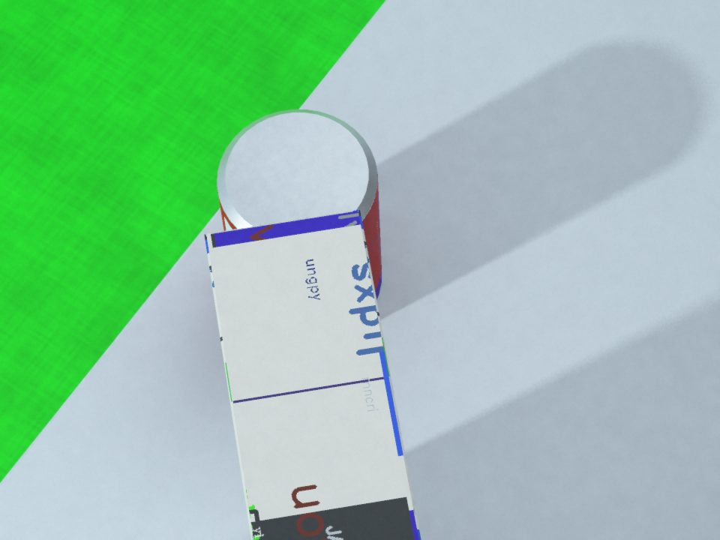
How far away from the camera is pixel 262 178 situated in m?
1.190

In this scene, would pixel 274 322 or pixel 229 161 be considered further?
pixel 229 161

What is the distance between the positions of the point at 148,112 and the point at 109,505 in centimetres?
94.1

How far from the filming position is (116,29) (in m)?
2.183

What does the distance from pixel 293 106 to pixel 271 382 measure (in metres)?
1.225

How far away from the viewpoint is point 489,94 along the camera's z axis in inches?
52.53

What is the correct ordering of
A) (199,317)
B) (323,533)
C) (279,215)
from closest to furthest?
(323,533) < (279,215) < (199,317)

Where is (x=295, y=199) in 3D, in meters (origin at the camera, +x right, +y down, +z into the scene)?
(-0.029, -0.032, 1.185)

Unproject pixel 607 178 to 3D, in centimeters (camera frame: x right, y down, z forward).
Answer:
(12.5, -4.6, 131.1)

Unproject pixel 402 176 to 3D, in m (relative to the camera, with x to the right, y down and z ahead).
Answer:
(0.021, -0.047, 1.314)

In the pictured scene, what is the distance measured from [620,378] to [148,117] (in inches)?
37.37

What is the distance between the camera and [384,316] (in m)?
1.280

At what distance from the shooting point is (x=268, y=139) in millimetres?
1200

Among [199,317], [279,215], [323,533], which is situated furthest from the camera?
[199,317]

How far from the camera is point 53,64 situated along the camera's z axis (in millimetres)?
2169

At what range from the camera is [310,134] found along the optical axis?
1.200m

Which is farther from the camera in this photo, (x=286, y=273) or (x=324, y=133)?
(x=324, y=133)

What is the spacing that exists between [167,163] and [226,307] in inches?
46.72

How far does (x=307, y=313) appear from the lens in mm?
945

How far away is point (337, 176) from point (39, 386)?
0.892m

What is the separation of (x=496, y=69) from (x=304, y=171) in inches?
7.35

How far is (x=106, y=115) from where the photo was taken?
7.040 feet

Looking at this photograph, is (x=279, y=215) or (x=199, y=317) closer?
(x=279, y=215)
